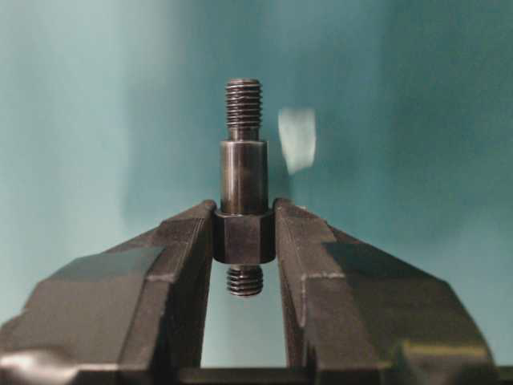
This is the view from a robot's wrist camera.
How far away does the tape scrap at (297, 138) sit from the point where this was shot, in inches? about 7 in
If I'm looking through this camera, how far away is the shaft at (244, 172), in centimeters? about 15 cm
